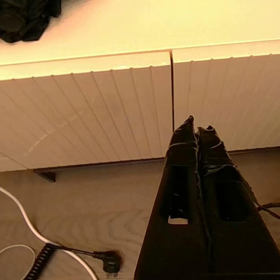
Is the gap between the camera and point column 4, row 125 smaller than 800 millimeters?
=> yes
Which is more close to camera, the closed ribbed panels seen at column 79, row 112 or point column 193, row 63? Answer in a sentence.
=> In the comparison between the closed ribbed panels seen at column 79, row 112 and point column 193, row 63, the closer to the camera is point column 193, row 63.
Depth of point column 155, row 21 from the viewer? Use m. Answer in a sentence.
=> Point column 155, row 21 has a depth from the camera of 0.385 meters.
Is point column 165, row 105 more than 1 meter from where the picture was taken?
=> no
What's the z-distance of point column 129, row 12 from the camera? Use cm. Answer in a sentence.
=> Looking through the camera, point column 129, row 12 is about 39.4 centimeters away.
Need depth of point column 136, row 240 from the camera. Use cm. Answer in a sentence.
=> The distance between the lens and point column 136, row 240 is 111.8 centimeters.
